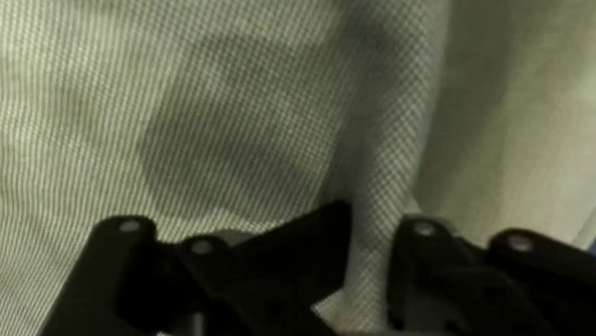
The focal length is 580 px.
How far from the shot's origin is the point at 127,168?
17.4 cm

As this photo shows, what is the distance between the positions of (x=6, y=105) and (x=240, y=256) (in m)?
0.102

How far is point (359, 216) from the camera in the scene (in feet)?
0.481

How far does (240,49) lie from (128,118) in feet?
0.133

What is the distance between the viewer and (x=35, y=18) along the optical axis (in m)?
0.161

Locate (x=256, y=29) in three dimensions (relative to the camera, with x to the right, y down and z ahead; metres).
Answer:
(-0.011, -0.038, 0.155)

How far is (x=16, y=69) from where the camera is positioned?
16.7 cm

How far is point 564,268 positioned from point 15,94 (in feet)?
0.505

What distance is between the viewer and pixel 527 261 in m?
0.121

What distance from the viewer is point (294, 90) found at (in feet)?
0.526

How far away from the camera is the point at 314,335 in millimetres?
95

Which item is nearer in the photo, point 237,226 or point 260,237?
point 260,237

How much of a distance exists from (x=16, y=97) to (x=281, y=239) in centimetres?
10.2

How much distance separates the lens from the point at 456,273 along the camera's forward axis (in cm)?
10.7

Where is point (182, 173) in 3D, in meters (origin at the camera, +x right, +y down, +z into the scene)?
(-0.035, 0.002, 0.173)

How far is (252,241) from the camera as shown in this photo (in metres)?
0.120

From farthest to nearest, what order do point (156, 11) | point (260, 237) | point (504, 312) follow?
point (156, 11), point (260, 237), point (504, 312)

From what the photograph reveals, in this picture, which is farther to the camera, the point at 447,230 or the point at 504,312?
the point at 447,230

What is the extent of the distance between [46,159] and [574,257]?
14.6 cm

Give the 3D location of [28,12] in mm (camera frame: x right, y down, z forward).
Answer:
(-79, -46, 161)

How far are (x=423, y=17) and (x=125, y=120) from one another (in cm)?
8.9

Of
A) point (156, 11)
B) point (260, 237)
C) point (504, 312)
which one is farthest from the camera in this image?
point (156, 11)

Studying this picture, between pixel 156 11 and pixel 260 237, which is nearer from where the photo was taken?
pixel 260 237
